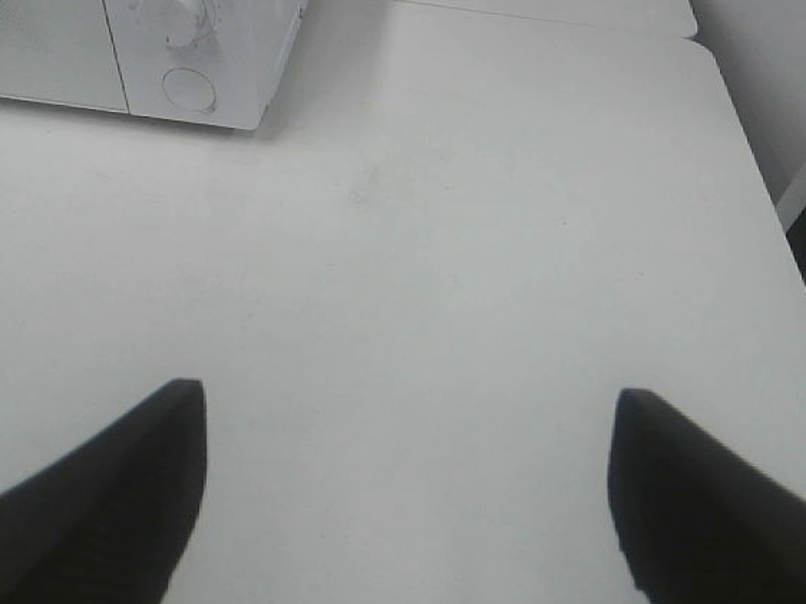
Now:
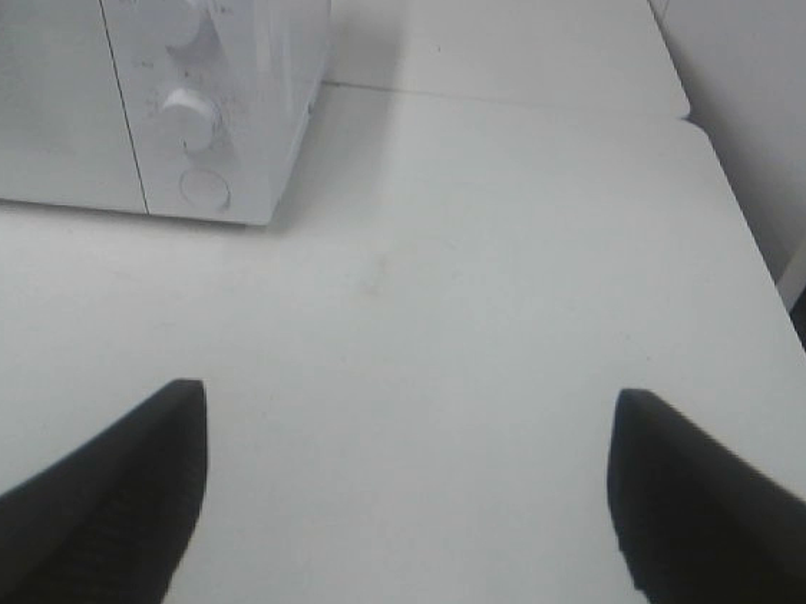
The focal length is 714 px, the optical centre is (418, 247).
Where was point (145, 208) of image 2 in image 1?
[126, 108]
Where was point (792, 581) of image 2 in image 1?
on the gripper
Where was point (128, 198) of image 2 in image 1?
[108, 97]
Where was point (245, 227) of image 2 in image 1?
[232, 131]
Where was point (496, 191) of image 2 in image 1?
[493, 106]
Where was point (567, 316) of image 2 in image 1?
[560, 233]
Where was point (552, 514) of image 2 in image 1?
[537, 423]
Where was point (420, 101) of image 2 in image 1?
[417, 10]
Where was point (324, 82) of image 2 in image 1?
out of view
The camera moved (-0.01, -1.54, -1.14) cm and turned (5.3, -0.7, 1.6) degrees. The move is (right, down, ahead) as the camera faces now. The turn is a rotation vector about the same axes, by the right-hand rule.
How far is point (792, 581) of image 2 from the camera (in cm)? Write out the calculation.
Same point in image 1: it moves with the camera, so can't triangulate
Depth ≈ 7.4 cm
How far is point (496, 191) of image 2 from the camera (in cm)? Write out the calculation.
Same point in image 1: (493, 106)
Lens distortion: small
Without the rotation = (493, 106) rotated by (-5.3, 0.7, -1.6) degrees = (498, 171)
Shift in y = 171 − 191 = -20 px
Pixels from centre = 171 − 247 = -76 px
Depth = (focal length × move down − pixels from centre × move ahead) ÷ shift = (714 × (-1.54) − (-76) × (-1.14)) ÷ (-20) = (-1099.56 − 86.64) ÷ (-20) = -1186.2 ÷ (-20) = 59.3 cm
